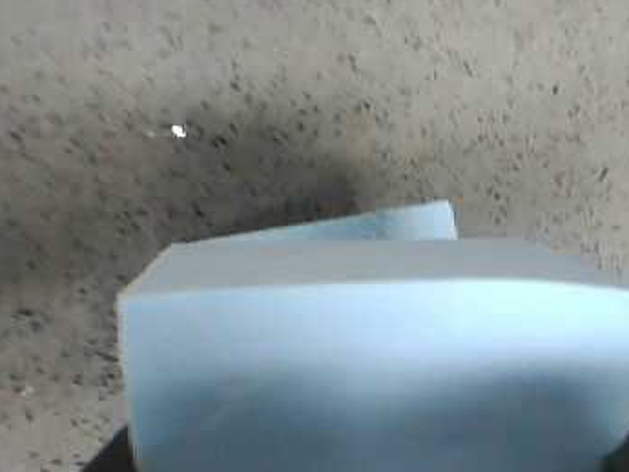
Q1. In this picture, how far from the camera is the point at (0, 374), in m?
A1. ~0.232 m

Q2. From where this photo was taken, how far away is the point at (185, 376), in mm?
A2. ~97 mm

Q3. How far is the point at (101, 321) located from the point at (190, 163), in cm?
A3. ~4.9 cm

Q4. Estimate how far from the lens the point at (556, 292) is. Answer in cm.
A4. ~9.7 cm

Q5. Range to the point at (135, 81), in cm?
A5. ~24.7 cm

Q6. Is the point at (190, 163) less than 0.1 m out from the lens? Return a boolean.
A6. False

